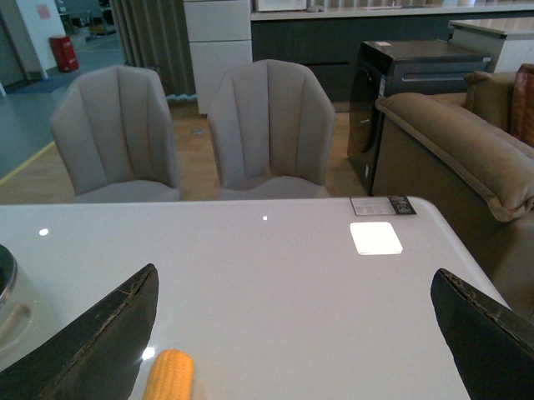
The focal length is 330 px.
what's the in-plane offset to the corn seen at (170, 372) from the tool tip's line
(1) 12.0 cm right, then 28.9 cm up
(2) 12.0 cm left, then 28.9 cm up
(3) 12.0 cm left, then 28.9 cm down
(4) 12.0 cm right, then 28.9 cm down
3

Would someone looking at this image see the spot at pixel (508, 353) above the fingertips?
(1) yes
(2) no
2

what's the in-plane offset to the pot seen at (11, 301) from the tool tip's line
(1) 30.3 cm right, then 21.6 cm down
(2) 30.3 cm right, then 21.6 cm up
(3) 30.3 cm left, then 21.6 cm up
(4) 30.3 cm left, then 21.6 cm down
4

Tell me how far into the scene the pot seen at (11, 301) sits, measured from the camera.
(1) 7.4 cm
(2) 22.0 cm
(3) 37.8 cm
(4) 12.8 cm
3

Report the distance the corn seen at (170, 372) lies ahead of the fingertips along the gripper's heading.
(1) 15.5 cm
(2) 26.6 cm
1

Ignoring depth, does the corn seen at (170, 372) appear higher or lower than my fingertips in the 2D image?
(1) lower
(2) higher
1

